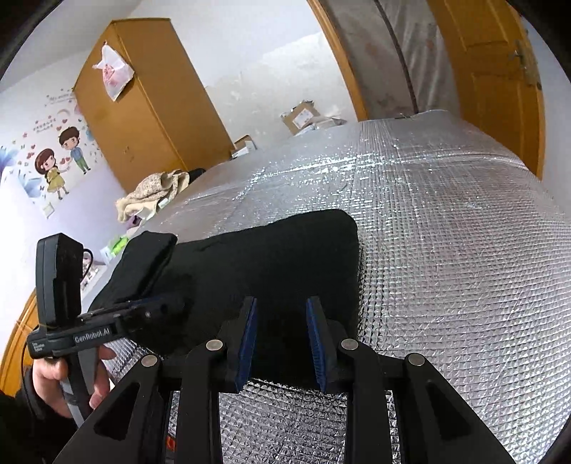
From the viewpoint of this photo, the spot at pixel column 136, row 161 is 1200 mm away.
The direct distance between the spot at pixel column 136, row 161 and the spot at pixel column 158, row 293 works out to 1441 mm.
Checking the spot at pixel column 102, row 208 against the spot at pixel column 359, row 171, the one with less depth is the spot at pixel column 359, row 171.
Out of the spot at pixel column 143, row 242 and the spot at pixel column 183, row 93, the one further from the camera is the spot at pixel column 183, row 93.
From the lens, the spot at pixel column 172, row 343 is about 175 mm away.
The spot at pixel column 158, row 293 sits 247 mm from the camera.
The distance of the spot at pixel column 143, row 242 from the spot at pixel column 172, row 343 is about 228 mm.
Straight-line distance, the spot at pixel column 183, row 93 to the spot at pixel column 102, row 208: 1079 mm.
